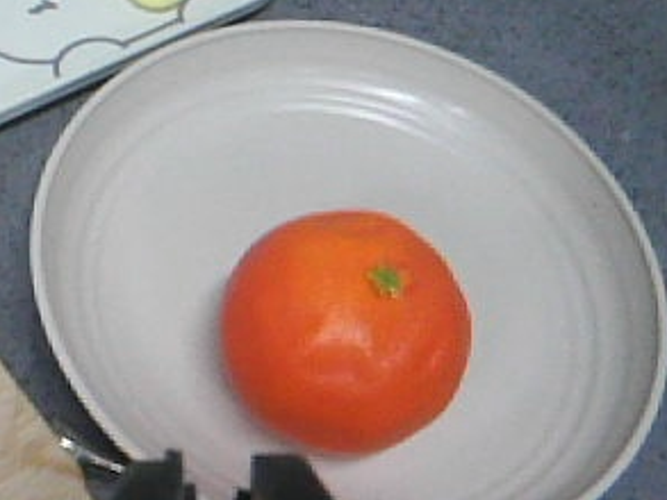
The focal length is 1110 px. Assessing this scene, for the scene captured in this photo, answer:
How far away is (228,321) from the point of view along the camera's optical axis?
0.315 m

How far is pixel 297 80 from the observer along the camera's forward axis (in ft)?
1.316

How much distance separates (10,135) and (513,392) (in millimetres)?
187

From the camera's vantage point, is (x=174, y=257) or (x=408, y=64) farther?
(x=408, y=64)

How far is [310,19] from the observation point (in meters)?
0.439

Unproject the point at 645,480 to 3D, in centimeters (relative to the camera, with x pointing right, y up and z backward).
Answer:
(9.5, -7.1, -35.4)

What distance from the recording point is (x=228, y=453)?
1.064ft

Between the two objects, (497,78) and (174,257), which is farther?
(497,78)

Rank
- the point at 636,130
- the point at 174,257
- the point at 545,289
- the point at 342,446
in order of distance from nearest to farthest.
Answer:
the point at 342,446 < the point at 174,257 < the point at 545,289 < the point at 636,130

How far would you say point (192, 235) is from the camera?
0.366 meters

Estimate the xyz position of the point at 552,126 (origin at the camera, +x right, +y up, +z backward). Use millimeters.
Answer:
(75, 43, -397)

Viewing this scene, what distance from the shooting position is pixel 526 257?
0.394 metres

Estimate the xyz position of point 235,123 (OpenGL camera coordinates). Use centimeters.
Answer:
(-3.5, 4.5, -39.4)

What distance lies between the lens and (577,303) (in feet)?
1.261

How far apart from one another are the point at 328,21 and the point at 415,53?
0.053 m

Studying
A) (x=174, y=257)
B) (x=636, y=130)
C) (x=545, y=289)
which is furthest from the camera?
(x=636, y=130)

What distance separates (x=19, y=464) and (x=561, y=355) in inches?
7.03

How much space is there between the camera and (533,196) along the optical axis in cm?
40.2

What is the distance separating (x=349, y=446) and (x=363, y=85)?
0.493 feet

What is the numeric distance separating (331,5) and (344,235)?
0.164m

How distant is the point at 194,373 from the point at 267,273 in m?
0.050

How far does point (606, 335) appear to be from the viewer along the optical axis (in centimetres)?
37.3
